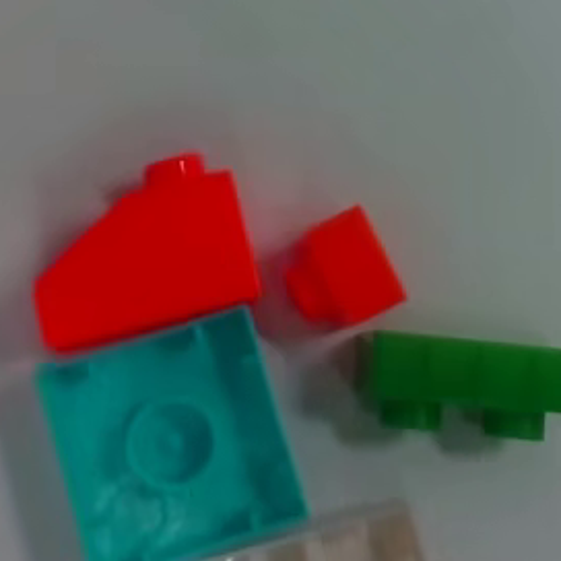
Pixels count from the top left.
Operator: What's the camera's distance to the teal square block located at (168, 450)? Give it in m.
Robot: Roughly 0.182 m from the viewpoint.
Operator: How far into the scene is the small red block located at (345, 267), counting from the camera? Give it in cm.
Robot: Approximately 18.4 cm.
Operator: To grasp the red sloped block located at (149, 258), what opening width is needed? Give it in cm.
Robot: Best guess: 2.0 cm.
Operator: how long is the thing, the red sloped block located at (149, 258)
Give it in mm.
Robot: It's about 31 mm long.
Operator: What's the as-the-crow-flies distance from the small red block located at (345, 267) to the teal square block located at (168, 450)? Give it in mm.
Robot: I get 37 mm.
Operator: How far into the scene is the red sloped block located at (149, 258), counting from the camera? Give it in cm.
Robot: It's roughly 18.1 cm from the lens.
